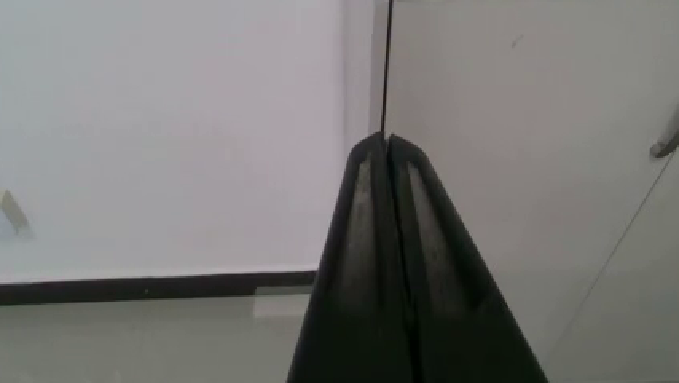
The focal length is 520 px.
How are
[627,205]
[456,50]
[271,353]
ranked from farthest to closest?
[271,353] → [627,205] → [456,50]

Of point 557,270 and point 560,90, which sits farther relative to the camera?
point 557,270

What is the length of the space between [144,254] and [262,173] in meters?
0.205

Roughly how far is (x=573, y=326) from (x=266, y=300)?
40.2 centimetres

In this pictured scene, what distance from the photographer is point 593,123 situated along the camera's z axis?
282mm

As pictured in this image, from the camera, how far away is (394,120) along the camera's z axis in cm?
26.6

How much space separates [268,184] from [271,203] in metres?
0.031

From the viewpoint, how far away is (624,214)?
0.344m

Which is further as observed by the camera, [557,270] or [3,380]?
[3,380]

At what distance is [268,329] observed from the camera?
690 mm

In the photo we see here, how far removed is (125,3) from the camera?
423mm

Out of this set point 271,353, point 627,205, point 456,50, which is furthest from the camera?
point 271,353

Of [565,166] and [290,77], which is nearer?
[565,166]

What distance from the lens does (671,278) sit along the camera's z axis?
0.407 meters

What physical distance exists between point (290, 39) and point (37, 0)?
20.8cm

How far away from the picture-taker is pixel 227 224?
615mm

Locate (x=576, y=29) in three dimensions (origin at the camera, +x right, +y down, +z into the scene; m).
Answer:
(0.110, -0.076, 0.237)

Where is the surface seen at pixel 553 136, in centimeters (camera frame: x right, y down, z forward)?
(11.9, -3.1, 28.6)

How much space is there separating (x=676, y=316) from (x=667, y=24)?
1.038 feet

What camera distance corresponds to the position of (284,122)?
0.513m

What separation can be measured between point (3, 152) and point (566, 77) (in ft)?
1.722

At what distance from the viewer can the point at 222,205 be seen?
1.941 feet

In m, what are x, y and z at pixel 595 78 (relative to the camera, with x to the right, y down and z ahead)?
(0.129, -0.057, 0.259)
